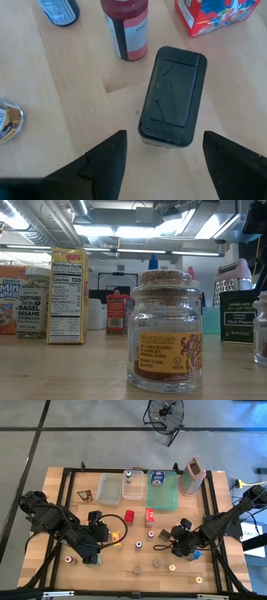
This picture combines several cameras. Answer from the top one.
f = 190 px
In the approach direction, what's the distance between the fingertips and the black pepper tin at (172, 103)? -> approx. 7 millimeters
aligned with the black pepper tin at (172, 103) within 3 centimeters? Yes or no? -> yes
